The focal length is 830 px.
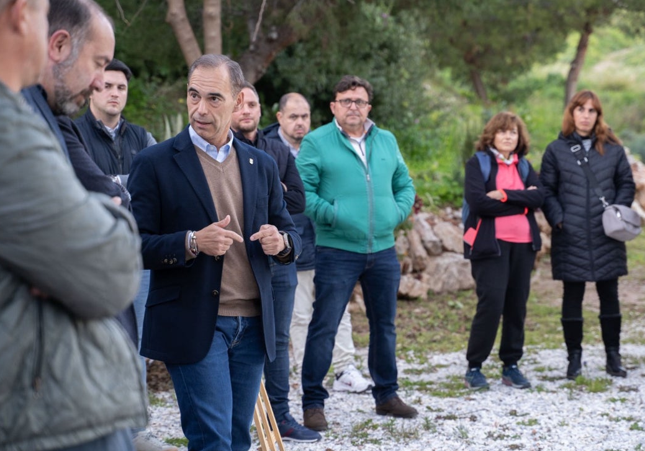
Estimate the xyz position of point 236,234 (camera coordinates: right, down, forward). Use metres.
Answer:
(-0.31, 0.03, 3.05)

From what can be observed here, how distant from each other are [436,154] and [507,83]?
12452 mm

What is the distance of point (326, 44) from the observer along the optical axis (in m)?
11.8

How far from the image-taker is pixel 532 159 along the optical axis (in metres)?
14.7

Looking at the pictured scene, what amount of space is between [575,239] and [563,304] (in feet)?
1.93

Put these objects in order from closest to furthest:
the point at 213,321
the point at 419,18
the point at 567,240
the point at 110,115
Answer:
1. the point at 213,321
2. the point at 110,115
3. the point at 567,240
4. the point at 419,18

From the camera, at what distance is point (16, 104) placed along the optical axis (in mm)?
1629

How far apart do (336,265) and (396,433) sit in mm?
1137

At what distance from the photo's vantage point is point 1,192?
1563 millimetres

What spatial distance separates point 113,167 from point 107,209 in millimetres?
3060

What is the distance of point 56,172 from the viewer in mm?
1617

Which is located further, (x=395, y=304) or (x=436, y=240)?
(x=436, y=240)

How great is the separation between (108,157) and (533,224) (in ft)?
10.8

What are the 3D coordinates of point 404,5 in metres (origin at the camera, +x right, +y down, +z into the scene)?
(1.18, -3.16, 12.00)

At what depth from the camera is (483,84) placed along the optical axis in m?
24.9

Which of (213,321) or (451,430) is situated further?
(451,430)

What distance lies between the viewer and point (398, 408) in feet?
18.4

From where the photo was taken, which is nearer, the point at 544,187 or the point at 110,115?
the point at 110,115

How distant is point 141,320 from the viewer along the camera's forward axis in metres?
4.91

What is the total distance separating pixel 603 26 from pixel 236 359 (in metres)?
20.5

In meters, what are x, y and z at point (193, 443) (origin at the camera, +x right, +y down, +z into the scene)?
(-0.47, 0.80, 3.05)

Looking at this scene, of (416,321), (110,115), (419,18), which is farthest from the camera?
(419,18)

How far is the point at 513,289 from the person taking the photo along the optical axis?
6.42 m
